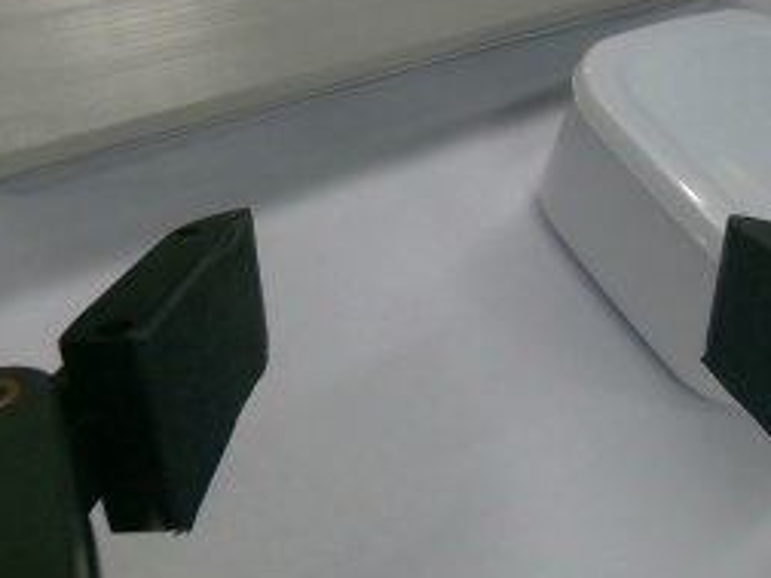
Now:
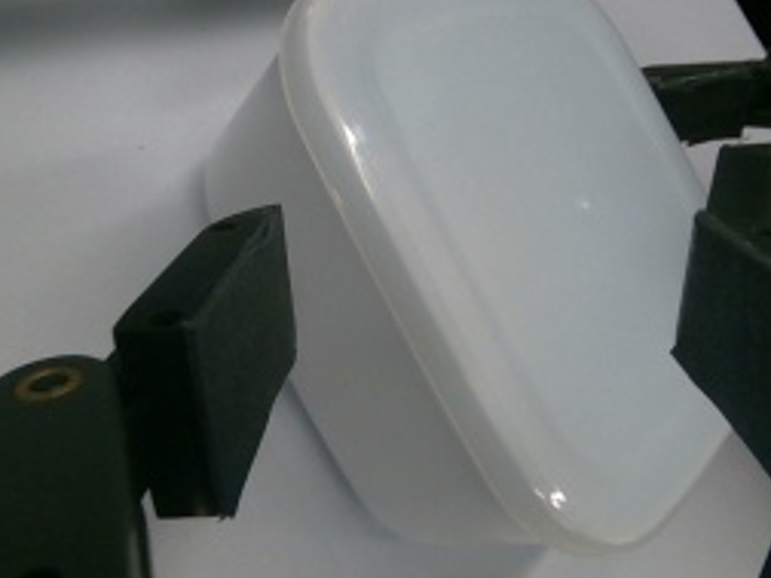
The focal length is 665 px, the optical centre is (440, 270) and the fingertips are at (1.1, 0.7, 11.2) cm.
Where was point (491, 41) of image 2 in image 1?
[708, 56]
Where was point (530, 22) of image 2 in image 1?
[738, 39]
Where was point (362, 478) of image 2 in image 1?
[679, 359]
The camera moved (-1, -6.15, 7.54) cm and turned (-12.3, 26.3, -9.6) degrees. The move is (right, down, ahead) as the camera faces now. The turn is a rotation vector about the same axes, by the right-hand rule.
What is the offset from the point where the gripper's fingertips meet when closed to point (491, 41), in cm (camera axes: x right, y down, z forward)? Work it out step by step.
Match in image 1: (708, 56)
Lens distortion: small
Corrected for the turn = (708, 56) rotated by (12.3, -26.3, 9.6) degrees = (442, -66)
Parallax in y = -66 − 41 = -107 px
Pixels from centre = -66 − 270 = -336 px
Depth = (focal length × move down − pixels from centre × move ahead) / parallax = (665 × (-6.15) − (-336) × 7.54) / (-107) = (-4089.75 − (-2533.44)) / (-107) = -1556.31 / (-107) = 14.5 cm
Right of the camera = (x − centre x) × depth / focal length = (491 − 440) × 14.5 / 665 = 1.1 cm
Down from the camera = (y − centre y) × depth / focal length = (41 − 270) × 14.5 / 665 = -5.0 cm
Offset = (right, down, depth) − fingertips = (1.1, -5.0, 14.5) − (1.1, 0.7, 11.2) = (0.0, -5.7, 3.3) cm
Would closing now pinch that exact spot? no
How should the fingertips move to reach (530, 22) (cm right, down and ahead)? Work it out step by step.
Match in image 1: (738, 39)
Lens distortion: small
Corrected for the turn = (738, 39) rotated by (12.3, -26.3, 9.6) degrees = (471, -73)
Parallax in y = -73 − 22 = -95 px
Pixels from centre = -73 − 270 = -343 px
Depth = (focal length × move down − pixels from centre × move ahead) / parallax = (665 × (-6.15) − (-343) × 7.54) / (-95) = (-4089.75 − (-2586.22)) / (-95) = -1503.53 / (-95) = 15.8 cm
Right of the camera = (x − centre x) × depth / focal length = (530 − 440) × 15.8 / 665 = 2.1 cm
Down from the camera = (y − centre y) × depth / focal length = (22 − 270) × 15.8 / 665 = -5.9 cm
Offset = (right, down, depth) − fingertips = (2.1, -5.9, 15.8) − (1.1, 0.7, 11.2) = (1.0, -6.6, 4.6) cm
Would closing now pinch that exact spot? no
